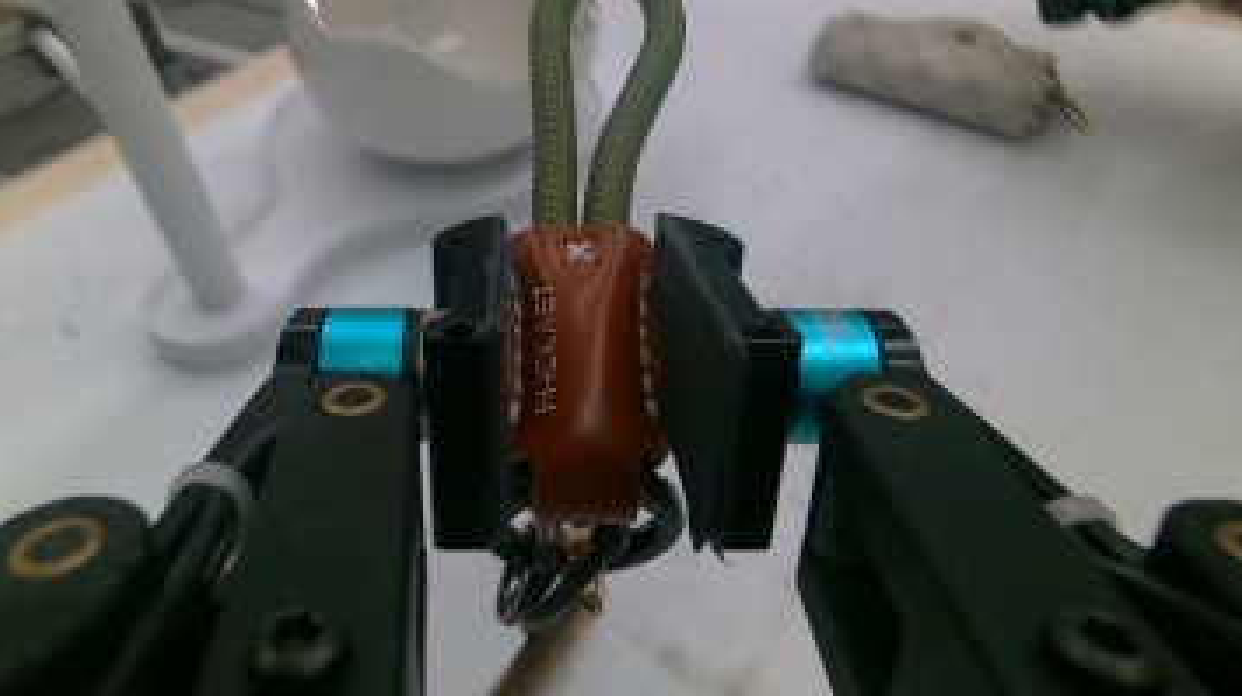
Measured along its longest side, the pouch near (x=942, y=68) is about 5.1 inches.
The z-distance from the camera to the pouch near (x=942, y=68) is 14.3 inches.
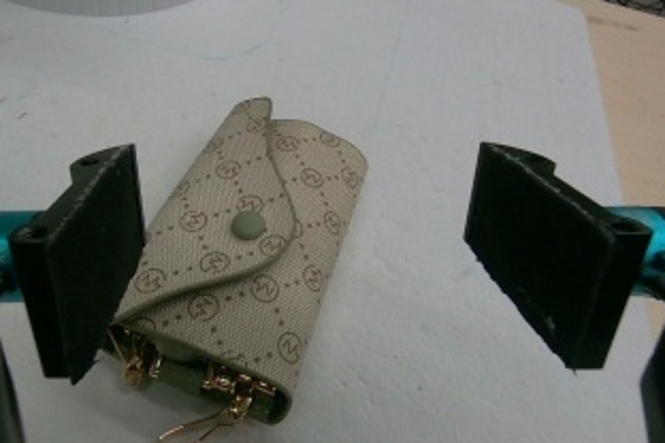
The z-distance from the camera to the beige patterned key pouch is 5.0 inches.
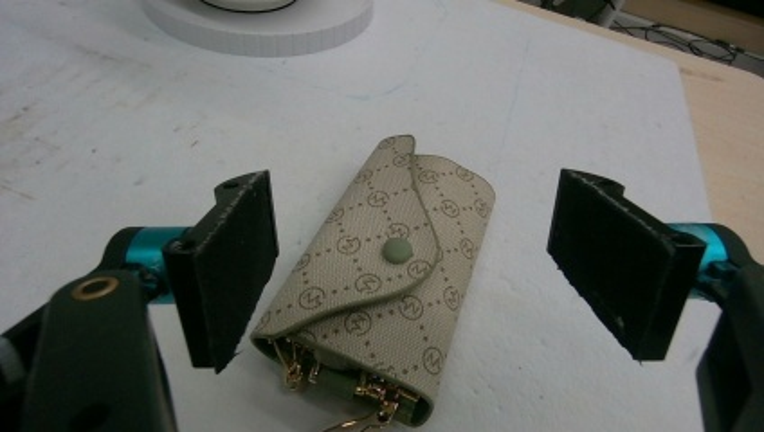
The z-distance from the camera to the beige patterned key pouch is 4.9 inches.
